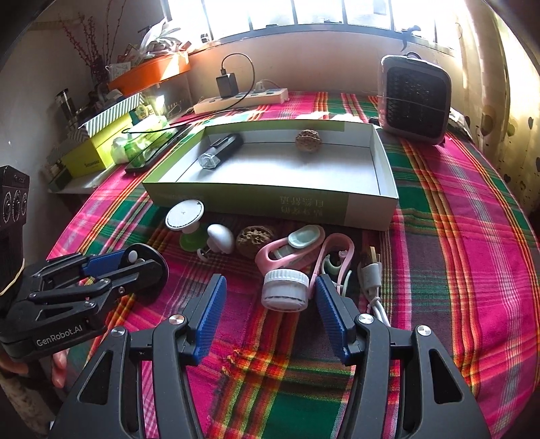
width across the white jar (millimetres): 26
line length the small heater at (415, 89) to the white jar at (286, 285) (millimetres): 304
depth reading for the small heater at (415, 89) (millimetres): 186
